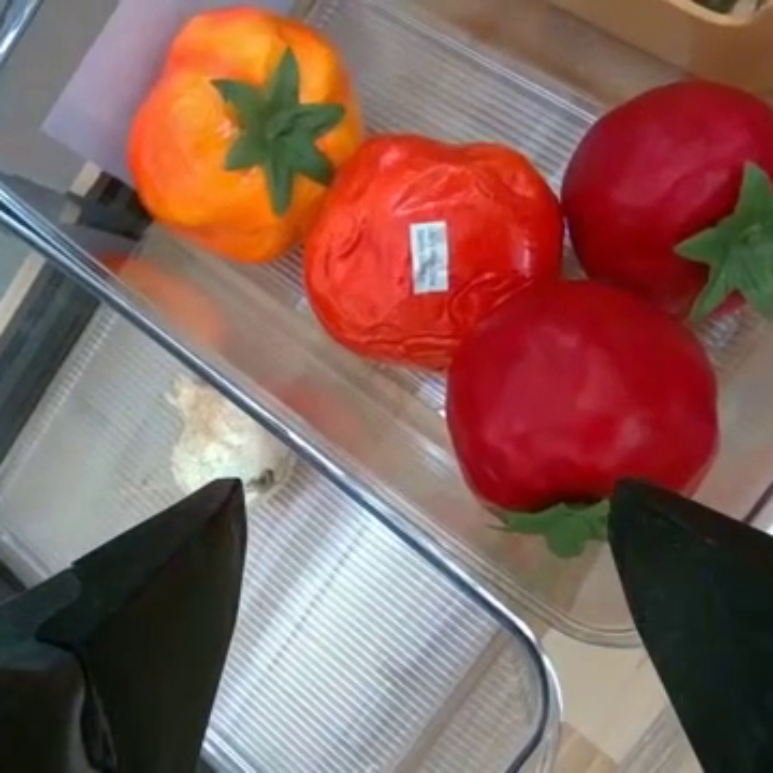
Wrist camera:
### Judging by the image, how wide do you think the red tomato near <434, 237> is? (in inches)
I'd put it at 3.0 in.

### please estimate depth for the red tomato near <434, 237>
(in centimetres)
Looks like 19.7 cm.

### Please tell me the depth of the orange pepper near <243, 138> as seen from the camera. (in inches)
8.3 in or so.

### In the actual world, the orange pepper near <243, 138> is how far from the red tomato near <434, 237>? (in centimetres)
Approximately 6.7 cm.

